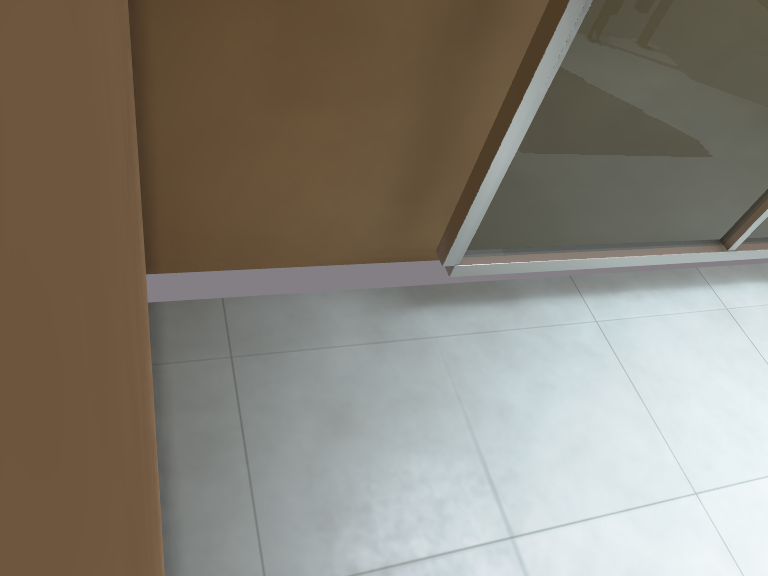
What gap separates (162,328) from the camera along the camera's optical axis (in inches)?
64.63

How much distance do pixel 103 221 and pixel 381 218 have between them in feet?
5.80

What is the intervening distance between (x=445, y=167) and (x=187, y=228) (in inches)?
28.58

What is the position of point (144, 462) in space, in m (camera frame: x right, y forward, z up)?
(-0.069, 0.178, -0.050)

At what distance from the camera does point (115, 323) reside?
0.251 feet

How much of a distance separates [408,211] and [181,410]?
2.761 ft

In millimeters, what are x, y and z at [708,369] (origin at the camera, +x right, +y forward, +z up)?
(1083, 2052, -272)

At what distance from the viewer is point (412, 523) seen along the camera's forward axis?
147.1 centimetres

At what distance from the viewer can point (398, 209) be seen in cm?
181.2

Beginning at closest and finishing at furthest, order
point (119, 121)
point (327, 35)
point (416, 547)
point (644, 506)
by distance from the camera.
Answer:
point (119, 121), point (327, 35), point (416, 547), point (644, 506)

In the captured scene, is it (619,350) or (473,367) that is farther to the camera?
(619,350)

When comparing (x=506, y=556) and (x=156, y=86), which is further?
(x=506, y=556)

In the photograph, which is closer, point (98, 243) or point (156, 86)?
point (98, 243)

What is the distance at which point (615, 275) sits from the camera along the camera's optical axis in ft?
7.37

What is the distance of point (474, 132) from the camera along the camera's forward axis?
165.3 cm

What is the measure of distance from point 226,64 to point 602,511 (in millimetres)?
1432

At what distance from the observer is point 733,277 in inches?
95.05

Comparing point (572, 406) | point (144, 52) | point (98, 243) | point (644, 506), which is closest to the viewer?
point (98, 243)

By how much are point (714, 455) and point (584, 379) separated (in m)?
0.43

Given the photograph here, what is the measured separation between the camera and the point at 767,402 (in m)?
2.02

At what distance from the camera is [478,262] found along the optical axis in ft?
5.85

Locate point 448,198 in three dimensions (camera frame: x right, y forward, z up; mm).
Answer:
(192, 1834, 267)

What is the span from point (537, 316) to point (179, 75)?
1.30 metres
